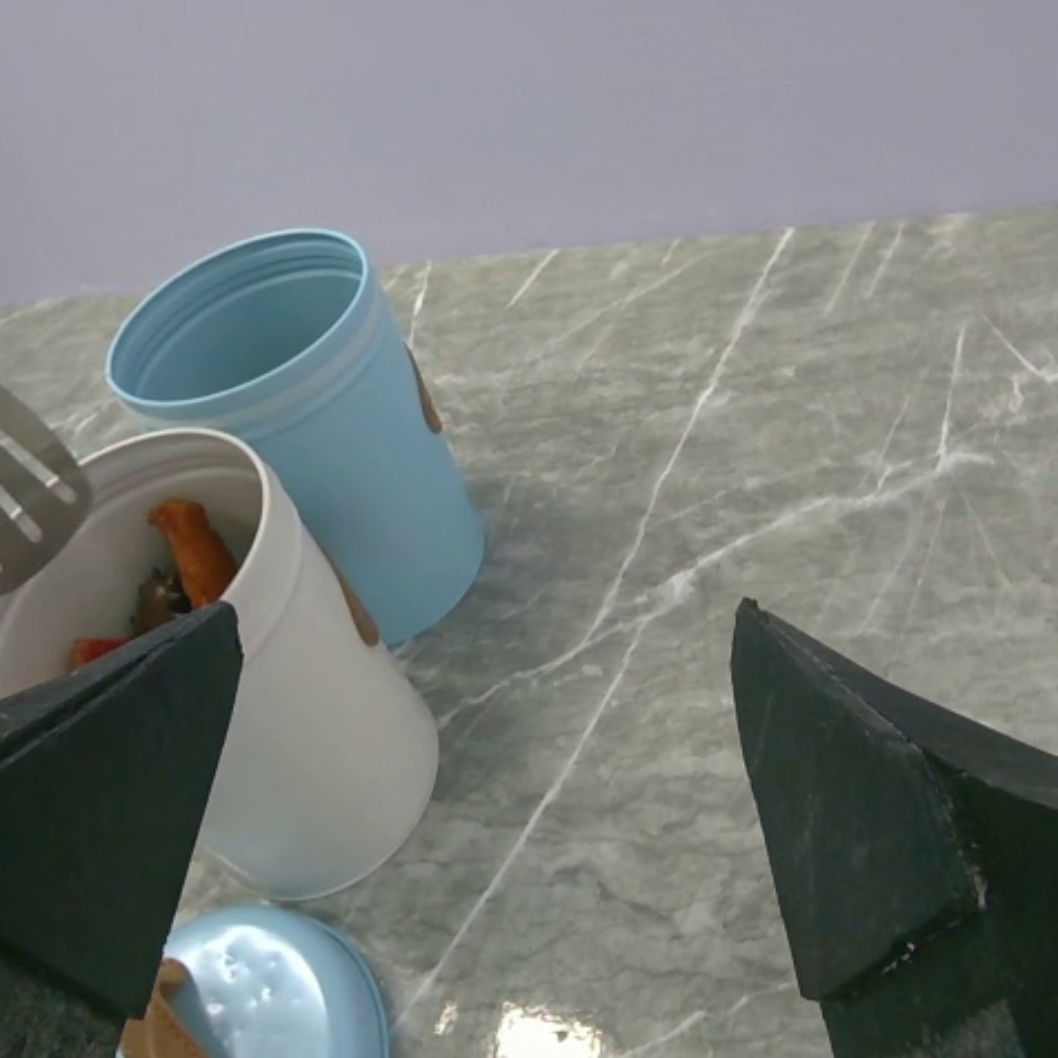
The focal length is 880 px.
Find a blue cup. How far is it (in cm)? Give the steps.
Position in the image: (267, 345)
Edge pixels: (180, 271), (483, 540)
Span in the image = √((483 - 180)² + (540 - 271)²) = 405 px
True span ≈ 17.7 cm
Distance = focal length · true span / span in the image = 880 · 17.7 / 405 = 38.5 cm
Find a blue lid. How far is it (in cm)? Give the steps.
Position in the image: (283, 985)
Edge pixels: (192, 982), (374, 982)
Span in the image = 374 - 192 = 182 px
True span ≈ 6.2 cm
Distance = focal length · true span / span in the image = 880 · 6.2 / 182 = 30.0 cm
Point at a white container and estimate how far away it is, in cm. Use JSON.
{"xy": [327, 767], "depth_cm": 29.2}
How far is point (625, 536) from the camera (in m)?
0.41
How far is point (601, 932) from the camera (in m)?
0.30
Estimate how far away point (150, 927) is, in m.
0.12
